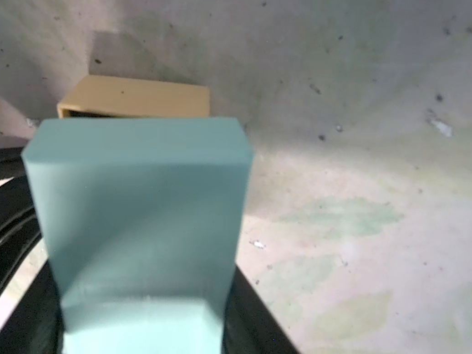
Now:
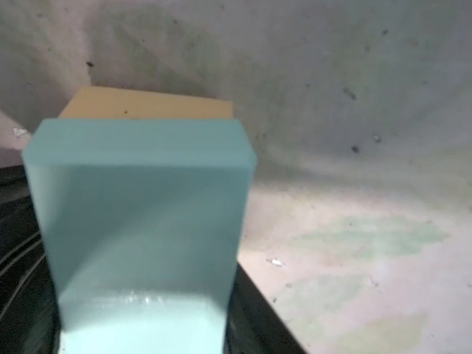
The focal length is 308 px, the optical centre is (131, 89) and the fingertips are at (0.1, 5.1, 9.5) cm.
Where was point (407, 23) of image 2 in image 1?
[357, 30]
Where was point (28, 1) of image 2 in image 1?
[47, 6]
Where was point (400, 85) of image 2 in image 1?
[355, 82]
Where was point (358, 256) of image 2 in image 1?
[329, 237]
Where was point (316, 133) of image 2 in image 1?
[289, 123]
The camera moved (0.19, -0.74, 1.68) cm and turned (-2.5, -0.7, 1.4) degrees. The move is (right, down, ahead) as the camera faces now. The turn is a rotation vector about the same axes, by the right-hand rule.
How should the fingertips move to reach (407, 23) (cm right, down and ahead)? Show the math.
In image 1: (357, 30)
Lens distortion: small
Corrected for the turn = (357, 30) rotated by (2.5, 0.7, -1.4) degrees = (363, 10)
Disparity in x = 363 − 407 = -44 px
Pixels from centre = 363 − 131 = 232 px
Depth = (focal length × move right − pixels from centre × move ahead) ÷ disparity = (308 × 0.19 − 232 × 1.68) ÷ (-44) = (58.52 − 389.76) ÷ (-44) = -331.24 ÷ (-44) = 7.5 cm
Right of the camera = (x − centre x) × depth ÷ focal length = (407 − 131) × 7.5 ÷ 308 = 6.7 cm
Down from the camera = (y − centre y) × depth ÷ focal length = (23 − 89) × 7.5 ÷ 308 = -1.6 cm
From the fingertips = (right, down, depth) − fingertips = (6.7, -1.6, 7.5) − (0.1, 5.1, 9.5) = (6.6, -6.7, -2.0) cm
Between the fingers? no
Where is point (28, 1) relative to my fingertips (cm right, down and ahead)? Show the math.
In image 1: (47, 6)
Lens distortion: small
Corrected for the turn = (47, 6) rotated by (2.5, 0.7, -1.4) degrees = (48, -6)
Disparity in x = 48 − 28 = 20 px
Pixels from centre = 48 − 131 = -83 px
Depth = (focal length × move right − pixels from centre × move ahead) ÷ disparity = (308 × 0.19 − (-83) × 1.68) ÷ 20 = (58.52 − (-139.44)) ÷ 20 = 197.96 ÷ 20 = 9.9 cm
Right of the camera = (x − centre x) × depth ÷ focal length = (28 − 131) × 9.9 ÷ 308 = -3.3 cm
Down from the camera = (y − centre y) × depth ÷ focal length = (1 − 89) × 9.9 ÷ 308 = -2.8 cm
From the fingertips = (right, down, depth) − fingertips = (-3.3, -2.8, 9.9) − (0.1, 5.1, 9.5) = (-3.4, -7.9, 0.4) cm
Between the fingers? no
